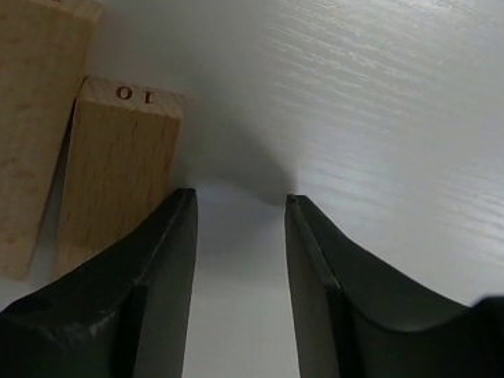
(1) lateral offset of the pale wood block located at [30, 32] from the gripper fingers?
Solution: 0.043 m to the left
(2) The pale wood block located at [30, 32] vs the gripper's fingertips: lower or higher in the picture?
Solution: higher
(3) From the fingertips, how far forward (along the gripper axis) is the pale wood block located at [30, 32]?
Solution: 0.008 m
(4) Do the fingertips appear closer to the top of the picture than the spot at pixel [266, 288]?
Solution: yes
